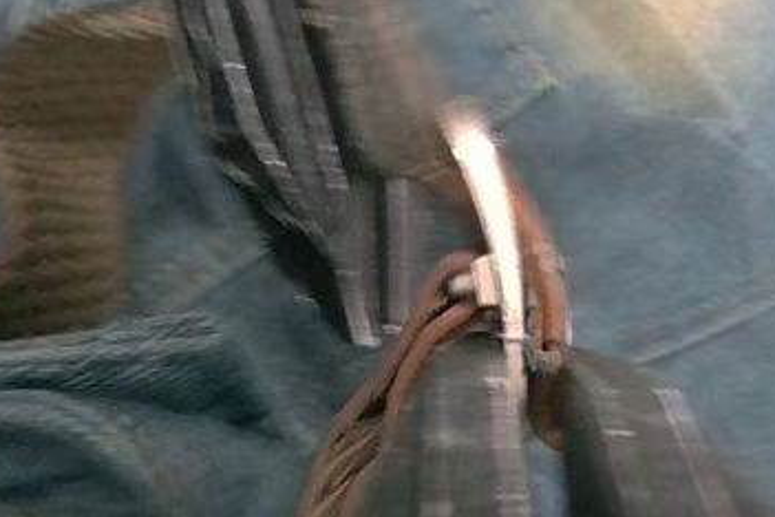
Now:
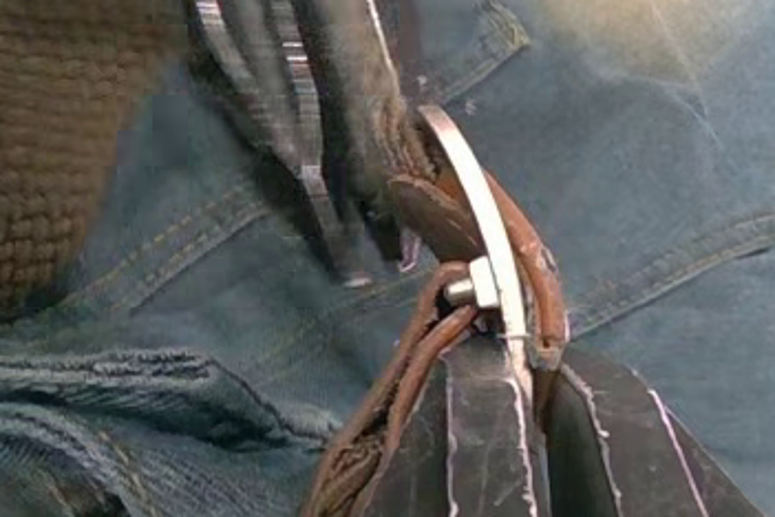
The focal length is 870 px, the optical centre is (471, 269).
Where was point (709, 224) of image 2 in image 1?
[759, 271]
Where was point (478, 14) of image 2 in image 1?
[503, 53]
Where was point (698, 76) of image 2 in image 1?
[732, 119]
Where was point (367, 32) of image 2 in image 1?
moved
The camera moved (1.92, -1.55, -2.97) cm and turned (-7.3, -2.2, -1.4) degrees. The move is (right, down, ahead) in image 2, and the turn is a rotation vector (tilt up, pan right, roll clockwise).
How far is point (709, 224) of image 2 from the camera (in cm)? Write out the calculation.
Same point in image 1: (759, 271)
Lens distortion: small
Corrected for the turn = (759, 271) rotated by (7.3, 2.2, 1.4) degrees = (800, 166)
Disparity in x = 800 - 709 = 91 px
Pixels from centre = 800 - 471 = 329 px
Depth = (focal length · move right - pixels from centre · move ahead) / disparity = (870 · 1.92 - 329 · (-2.97)) / 91 = (1670.4 - (-977.13)) / 91 = 2647.53 / 91 = 29.1 cm
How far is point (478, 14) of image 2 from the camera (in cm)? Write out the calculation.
Same point in image 1: (503, 53)
Lens distortion: small
Corrected for the turn = (503, 53) rotated by (7.3, 2.2, 1.4) degrees = (545, -69)
Disparity in y = -69 - 14 = -83 px
Pixels from centre = -69 - 269 = -338 px
Depth = (focal length · move down - pixels from centre · move ahead) / disparity = (870 · (-1.55) - (-338) · (-2.97)) / (-83) = (-1348.5 - 1003.86) / (-83) = -2352.36 / (-83) = 28.3 cm
